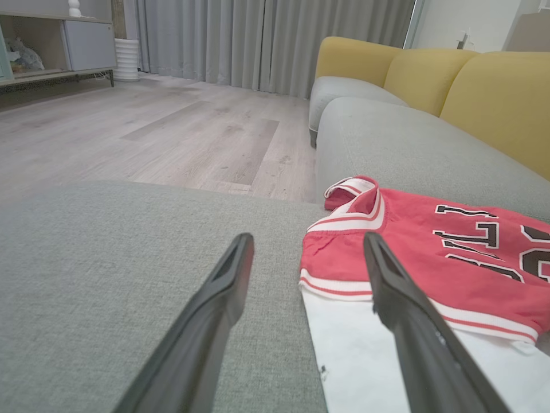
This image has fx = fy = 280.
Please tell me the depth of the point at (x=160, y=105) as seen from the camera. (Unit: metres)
2.170 m.
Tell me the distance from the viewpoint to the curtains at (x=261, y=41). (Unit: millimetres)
3197 mm.
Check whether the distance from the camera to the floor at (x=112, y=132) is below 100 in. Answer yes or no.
Yes.
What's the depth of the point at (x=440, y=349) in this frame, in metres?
0.056 m.
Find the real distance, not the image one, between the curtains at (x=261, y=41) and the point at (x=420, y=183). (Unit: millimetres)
3267 mm.
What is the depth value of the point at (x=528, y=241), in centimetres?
22.9 cm.
